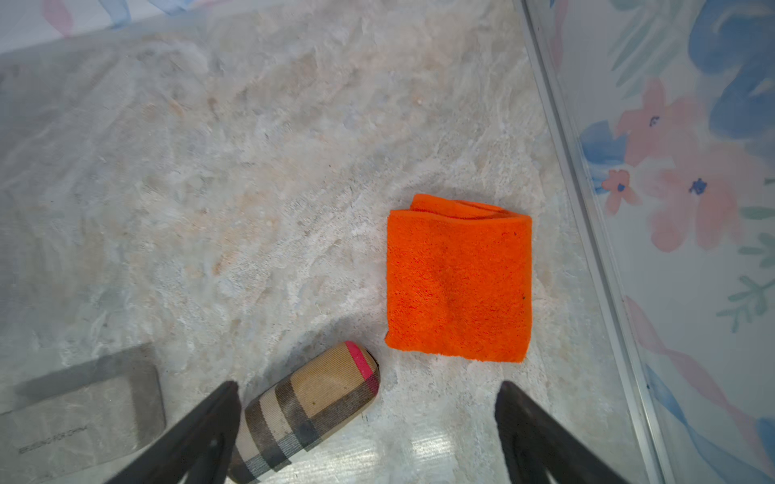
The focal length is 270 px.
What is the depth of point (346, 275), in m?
0.301
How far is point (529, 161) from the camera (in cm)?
31.0
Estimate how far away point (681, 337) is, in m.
0.269
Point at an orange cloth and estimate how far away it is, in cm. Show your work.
Pixel: (458, 246)
Opposite edges: (386, 276), (530, 279)
Apparent size = sqrt((530 - 386)^2 + (279 - 276)^2) = 144 px
True size ≈ 14.3 cm
Depth = focal length * true size / apparent size = 270 * 14.3 / 144 = 26.8 cm
